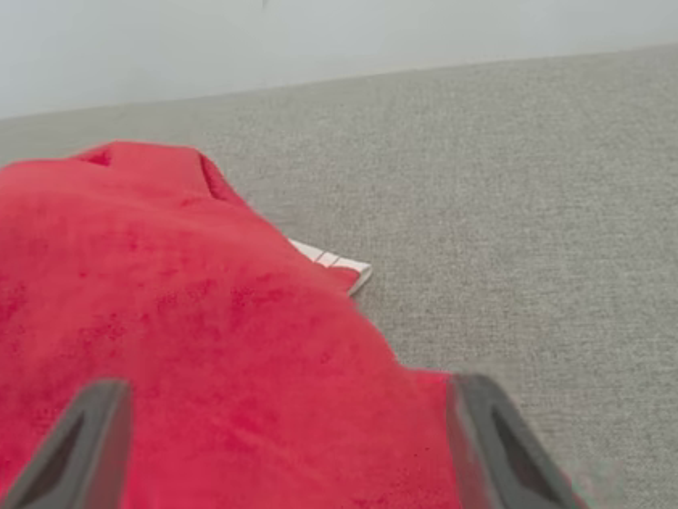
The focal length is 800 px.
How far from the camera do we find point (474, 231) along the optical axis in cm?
29.3

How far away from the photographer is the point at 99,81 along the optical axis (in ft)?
2.058

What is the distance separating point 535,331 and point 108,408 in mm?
174

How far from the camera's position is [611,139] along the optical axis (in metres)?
0.336

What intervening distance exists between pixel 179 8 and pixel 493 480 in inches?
21.96

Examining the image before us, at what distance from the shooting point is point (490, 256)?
27.9 cm

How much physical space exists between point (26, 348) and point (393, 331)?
0.392 feet

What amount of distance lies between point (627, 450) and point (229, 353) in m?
0.111

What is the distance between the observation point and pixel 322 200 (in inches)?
12.78

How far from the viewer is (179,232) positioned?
0.606 feet

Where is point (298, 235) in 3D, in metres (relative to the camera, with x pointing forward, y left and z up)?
(0.304, 0.015, 0.007)

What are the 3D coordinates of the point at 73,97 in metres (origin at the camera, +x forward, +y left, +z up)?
(0.636, 0.207, 0.121)

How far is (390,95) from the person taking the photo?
1.347ft

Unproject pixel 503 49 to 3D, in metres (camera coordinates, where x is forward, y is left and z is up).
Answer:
(0.586, -0.115, 0.142)

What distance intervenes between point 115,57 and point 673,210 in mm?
454

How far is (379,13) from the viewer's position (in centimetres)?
58.3

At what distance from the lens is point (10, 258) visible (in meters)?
0.177
